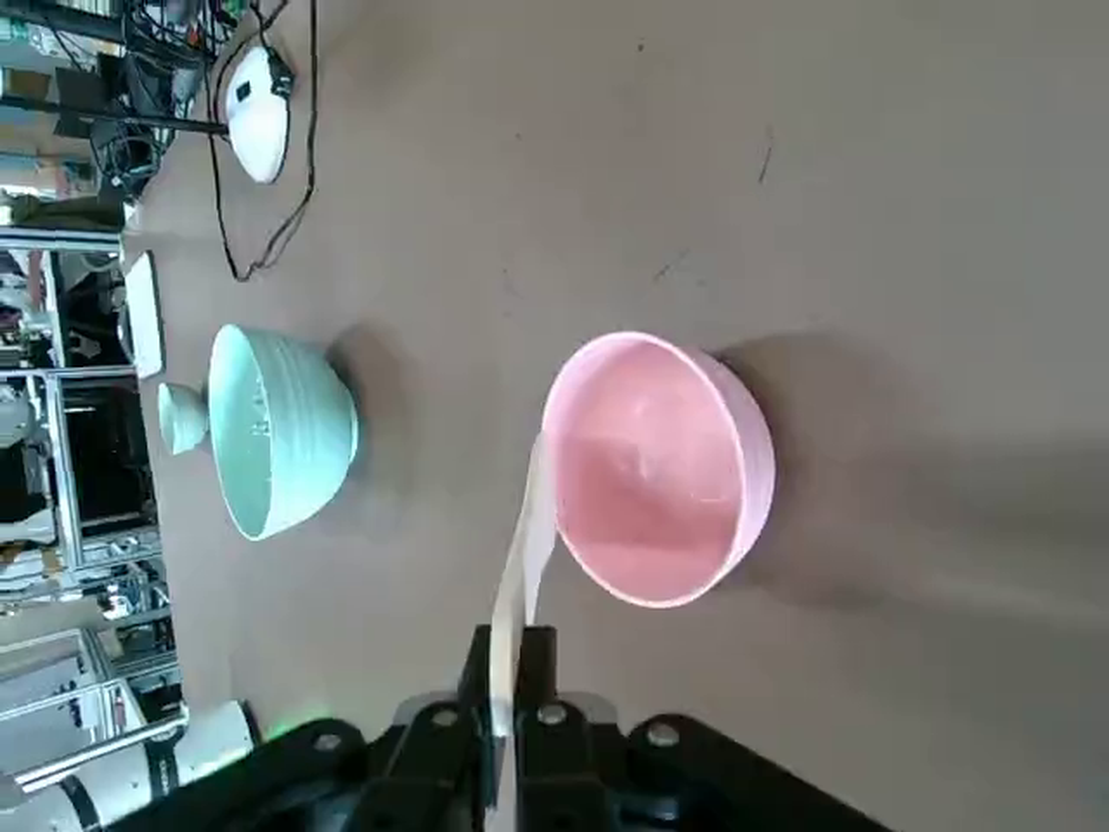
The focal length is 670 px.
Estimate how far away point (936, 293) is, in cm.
24.2
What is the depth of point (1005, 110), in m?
0.220
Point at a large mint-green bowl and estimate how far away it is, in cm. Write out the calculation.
Location: (283, 420)
Edge pixels: (270, 334), (297, 522)
Size in pixels = sqrt((297 - 270)^2 + (522 - 334)^2) = 190 px
Actual size ≈ 16.7 cm
Distance = focal length * actual size / size in pixels = 670 * 16.7 / 190 = 58.9 cm
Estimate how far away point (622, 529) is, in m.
0.330
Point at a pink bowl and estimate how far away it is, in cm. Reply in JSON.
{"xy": [655, 434], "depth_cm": 33.2}
